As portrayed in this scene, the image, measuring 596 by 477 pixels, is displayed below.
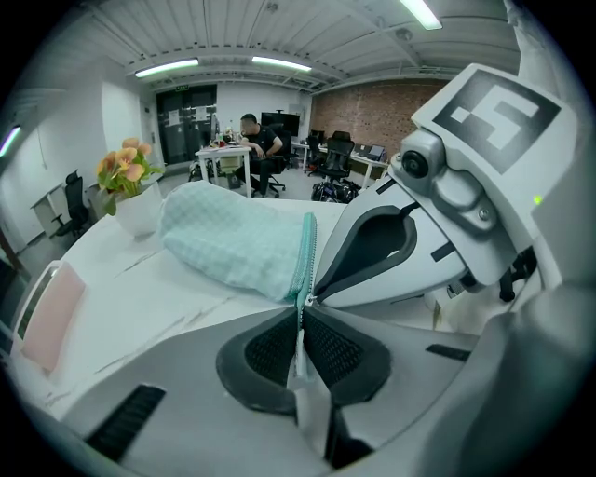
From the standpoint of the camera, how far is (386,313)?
11.3 centimetres

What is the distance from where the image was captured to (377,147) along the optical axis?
211.3cm

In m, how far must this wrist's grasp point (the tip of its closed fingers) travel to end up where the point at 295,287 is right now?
0.016

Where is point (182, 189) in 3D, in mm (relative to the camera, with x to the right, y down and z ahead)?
(-130, -54, 126)

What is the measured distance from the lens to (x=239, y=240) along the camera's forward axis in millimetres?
140

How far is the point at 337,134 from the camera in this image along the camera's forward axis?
2.215 m

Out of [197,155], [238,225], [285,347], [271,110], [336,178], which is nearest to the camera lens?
[285,347]

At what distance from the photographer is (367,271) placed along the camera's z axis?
3.41 inches

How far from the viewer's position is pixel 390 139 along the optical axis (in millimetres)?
1961

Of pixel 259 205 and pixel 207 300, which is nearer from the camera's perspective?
pixel 207 300

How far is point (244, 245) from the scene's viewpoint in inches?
5.24

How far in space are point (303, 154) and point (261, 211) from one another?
456.0 cm

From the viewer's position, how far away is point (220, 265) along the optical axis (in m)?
0.110

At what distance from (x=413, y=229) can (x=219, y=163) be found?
3.453m

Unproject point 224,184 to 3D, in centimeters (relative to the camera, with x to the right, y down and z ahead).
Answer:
(-140.7, -101.3, 240.8)

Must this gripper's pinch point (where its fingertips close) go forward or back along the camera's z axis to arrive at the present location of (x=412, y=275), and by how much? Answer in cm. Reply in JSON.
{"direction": "back", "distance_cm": 4.3}

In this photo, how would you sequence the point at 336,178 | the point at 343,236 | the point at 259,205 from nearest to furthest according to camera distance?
the point at 343,236, the point at 259,205, the point at 336,178

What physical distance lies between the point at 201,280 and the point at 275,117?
15.860ft

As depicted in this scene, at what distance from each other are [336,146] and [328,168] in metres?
0.432

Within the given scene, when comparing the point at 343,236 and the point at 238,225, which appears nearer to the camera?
the point at 343,236

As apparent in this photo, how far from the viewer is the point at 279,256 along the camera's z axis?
0.432 ft

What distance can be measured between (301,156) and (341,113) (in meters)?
1.700

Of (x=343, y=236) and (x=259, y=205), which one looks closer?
(x=343, y=236)

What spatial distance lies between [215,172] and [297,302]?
2.925 m

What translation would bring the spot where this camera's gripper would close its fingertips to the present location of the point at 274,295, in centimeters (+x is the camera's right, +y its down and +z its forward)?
(-2.8, -0.5, 0.2)

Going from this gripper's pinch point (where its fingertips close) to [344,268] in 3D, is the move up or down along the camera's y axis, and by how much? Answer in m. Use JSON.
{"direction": "up", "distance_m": 0.029}

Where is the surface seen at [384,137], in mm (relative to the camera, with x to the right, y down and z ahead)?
(1596, -1886, 2059)
